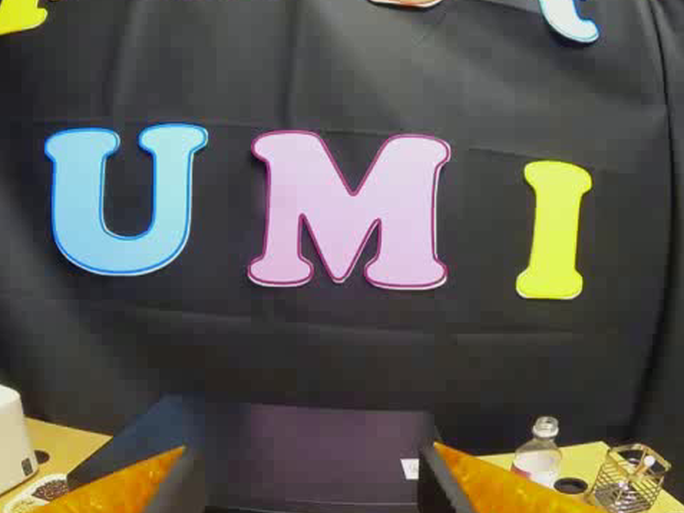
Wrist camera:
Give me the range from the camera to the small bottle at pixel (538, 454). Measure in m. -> about 0.472 m
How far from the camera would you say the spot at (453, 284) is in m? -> about 0.864 m
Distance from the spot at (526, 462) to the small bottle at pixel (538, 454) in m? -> about 0.017 m
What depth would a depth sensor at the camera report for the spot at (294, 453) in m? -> about 0.390 m
